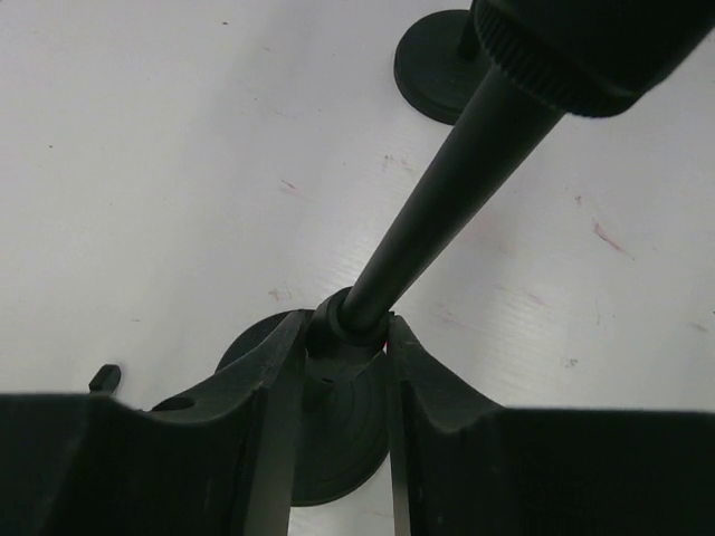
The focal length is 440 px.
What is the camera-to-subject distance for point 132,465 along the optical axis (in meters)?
0.040

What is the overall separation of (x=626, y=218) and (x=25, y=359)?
0.418 metres

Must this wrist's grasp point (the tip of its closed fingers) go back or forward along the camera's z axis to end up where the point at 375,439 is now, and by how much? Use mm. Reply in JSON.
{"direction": "forward", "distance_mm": 102}

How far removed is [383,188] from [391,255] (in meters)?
0.233

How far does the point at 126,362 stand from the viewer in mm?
267

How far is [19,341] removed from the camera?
268mm

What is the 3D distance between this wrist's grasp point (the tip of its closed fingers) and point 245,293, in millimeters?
154

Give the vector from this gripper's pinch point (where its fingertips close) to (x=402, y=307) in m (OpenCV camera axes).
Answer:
(0.034, 0.004, 0.140)

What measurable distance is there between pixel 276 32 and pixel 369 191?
0.575ft

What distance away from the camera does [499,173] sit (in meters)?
0.069

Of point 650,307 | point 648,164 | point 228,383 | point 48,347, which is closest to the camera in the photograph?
point 228,383

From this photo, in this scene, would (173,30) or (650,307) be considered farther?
(173,30)

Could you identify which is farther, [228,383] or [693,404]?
[693,404]

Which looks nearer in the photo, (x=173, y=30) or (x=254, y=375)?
(x=254, y=375)

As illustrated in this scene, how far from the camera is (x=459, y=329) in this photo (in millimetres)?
286

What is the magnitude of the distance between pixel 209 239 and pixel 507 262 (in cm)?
20.7

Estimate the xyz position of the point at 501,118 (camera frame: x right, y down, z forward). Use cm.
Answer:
(2.0, -2.2, 6.1)

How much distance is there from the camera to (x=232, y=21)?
376 millimetres

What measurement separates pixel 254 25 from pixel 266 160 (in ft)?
0.465

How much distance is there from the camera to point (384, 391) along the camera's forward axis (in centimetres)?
8.5

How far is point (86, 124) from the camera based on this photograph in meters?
0.329

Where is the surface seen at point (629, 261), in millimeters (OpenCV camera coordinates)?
(193, -8, 310)

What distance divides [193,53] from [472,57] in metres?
0.229

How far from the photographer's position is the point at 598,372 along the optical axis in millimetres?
280

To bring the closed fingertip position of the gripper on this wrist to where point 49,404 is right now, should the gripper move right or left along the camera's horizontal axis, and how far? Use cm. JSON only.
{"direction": "left", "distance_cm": 1.9}

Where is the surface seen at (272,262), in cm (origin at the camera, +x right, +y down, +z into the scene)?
(-6.0, -0.7, 29.6)

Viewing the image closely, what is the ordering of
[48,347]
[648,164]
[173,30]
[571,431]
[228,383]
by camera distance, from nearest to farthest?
[571,431], [228,383], [48,347], [648,164], [173,30]
